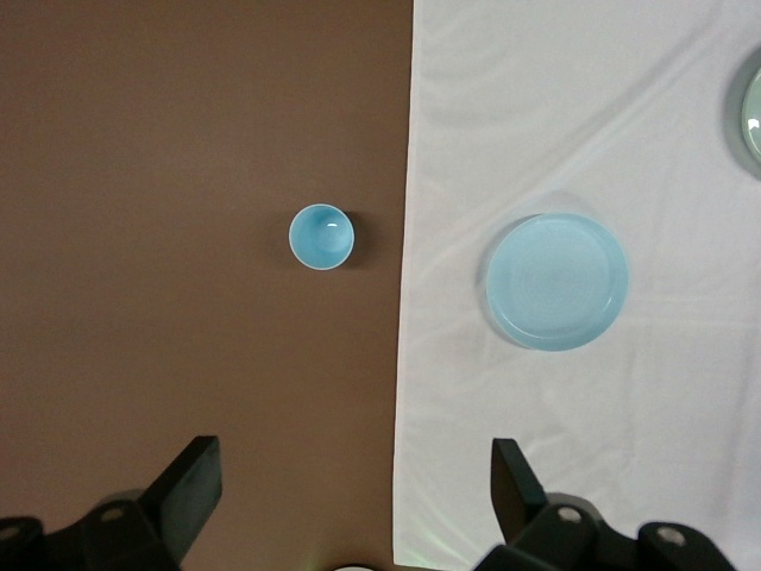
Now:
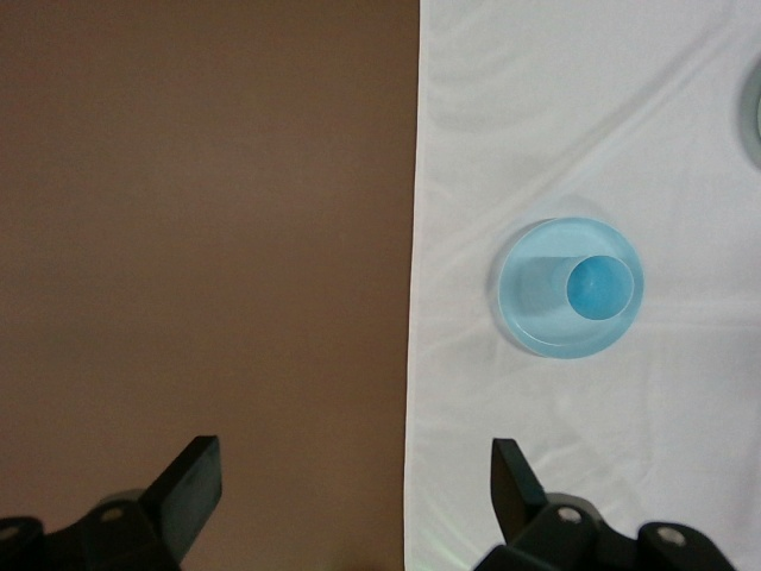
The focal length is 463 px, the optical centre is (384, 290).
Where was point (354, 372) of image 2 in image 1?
[346, 363]
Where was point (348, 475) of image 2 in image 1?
[339, 462]
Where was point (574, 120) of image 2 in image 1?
[564, 118]
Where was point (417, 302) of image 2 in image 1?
[408, 295]
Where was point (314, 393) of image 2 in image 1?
[306, 382]
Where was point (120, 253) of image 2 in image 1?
[116, 244]
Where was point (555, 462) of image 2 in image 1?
[541, 451]
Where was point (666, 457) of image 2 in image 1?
[648, 447]
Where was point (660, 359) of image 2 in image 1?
[644, 353]
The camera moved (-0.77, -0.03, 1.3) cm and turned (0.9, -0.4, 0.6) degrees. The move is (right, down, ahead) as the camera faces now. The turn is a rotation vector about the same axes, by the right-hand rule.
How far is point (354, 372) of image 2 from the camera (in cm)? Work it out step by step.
In image 1: (346, 363)
Lens distortion: small
Without the rotation = (346, 363) rotated by (-0.9, 0.4, -0.6) degrees = (350, 371)
Shift in x = 350 - 354 = -4 px, too small to triangulate
Depth ≈ 62.8 cm
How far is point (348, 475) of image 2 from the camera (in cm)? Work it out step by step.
In image 1: (339, 462)
Lens distortion: small
Without the rotation = (339, 462) rotated by (-0.9, 0.4, -0.6) degrees = (344, 471)
Shift in x = 344 - 348 = -4 px, too small to triangulate
Depth ≈ 65.1 cm
